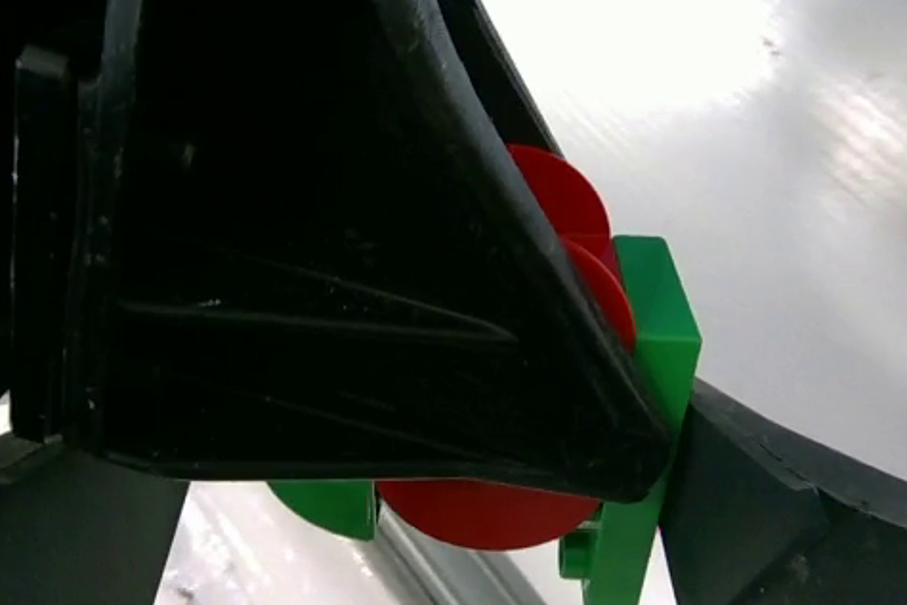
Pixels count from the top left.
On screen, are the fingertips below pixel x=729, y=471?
No.
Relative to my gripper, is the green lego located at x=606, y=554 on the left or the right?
I'd say right.
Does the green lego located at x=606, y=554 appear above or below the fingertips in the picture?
In the picture, the green lego located at x=606, y=554 is below the fingertips.
